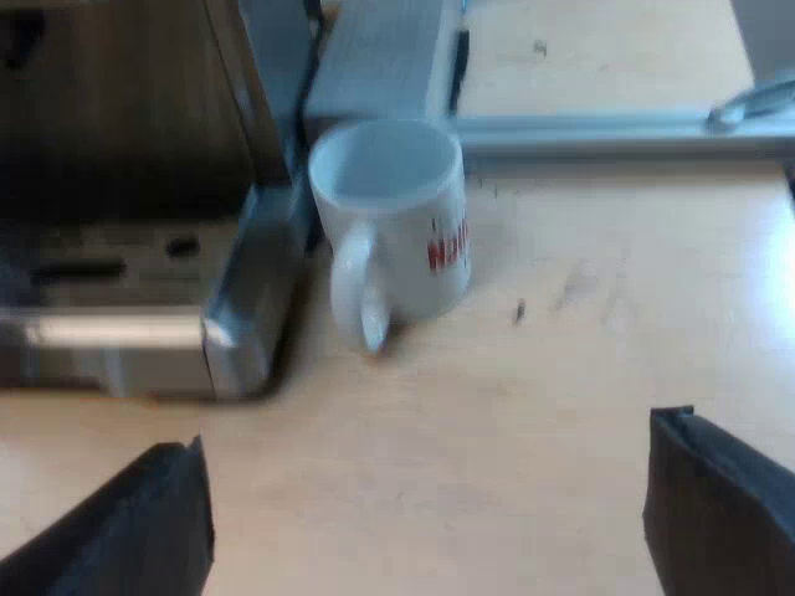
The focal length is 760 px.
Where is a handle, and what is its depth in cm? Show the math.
Location: (360, 309)
Edges: (347, 233), (368, 350)
Size in the image = √((368 − 347)² + (350 − 233)²) = 119 px
Physical size ≈ 6.3 cm
Distance = focal length × physical size ÷ size in the image = 760 × 6.3 ÷ 119 = 40.2 cm
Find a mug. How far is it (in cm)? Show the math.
Location: (385, 176)
Edges: (378, 120), (412, 321)
Size in the image = √((412 − 378)² + (321 − 120)²) = 204 px
Physical size ≈ 11.5 cm
Distance = focal length × physical size ÷ size in the image = 760 × 11.5 ÷ 204 = 42.8 cm
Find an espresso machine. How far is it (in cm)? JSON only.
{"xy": [158, 216], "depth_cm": 44.9}
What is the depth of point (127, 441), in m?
0.41
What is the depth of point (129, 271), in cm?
41.9
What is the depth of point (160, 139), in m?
0.45
